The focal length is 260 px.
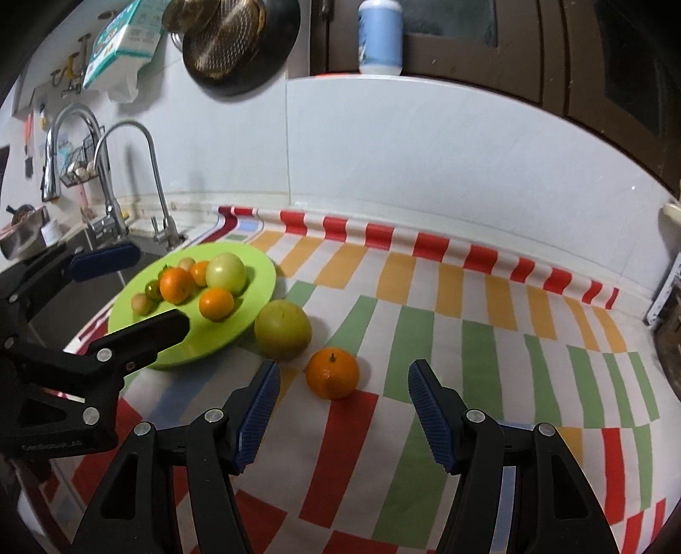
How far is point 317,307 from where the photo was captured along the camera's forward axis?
0.908ft

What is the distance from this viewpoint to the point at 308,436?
168 mm

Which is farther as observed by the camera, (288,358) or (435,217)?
(435,217)

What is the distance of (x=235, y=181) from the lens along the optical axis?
1.344 ft

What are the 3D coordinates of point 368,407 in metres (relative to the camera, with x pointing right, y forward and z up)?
(0.019, 0.188, -0.087)

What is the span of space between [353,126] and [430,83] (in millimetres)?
121

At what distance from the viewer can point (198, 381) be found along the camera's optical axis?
19.5cm

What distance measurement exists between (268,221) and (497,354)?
380 millimetres

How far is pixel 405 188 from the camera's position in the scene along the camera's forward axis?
333 mm

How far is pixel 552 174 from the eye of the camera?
0.784ft

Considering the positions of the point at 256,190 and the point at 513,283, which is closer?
the point at 513,283

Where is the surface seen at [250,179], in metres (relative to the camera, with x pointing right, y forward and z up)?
(-0.160, 0.399, 0.194)

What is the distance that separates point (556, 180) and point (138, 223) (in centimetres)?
87.0

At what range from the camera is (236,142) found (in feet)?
1.18

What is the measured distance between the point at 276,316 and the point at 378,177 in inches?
9.66

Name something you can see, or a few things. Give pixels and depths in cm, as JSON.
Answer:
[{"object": "stemmed orange", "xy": [333, 374], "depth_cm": 17.9}, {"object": "green plate", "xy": [259, 272], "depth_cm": 29.7}, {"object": "pale green apple-like fruit", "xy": [226, 272], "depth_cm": 25.9}, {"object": "yellow-green pear-like fruit", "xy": [282, 329], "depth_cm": 19.8}, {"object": "striped cloth", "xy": [468, 341], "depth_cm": 24.1}]

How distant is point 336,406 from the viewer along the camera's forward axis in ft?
0.62

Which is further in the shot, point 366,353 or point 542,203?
point 542,203
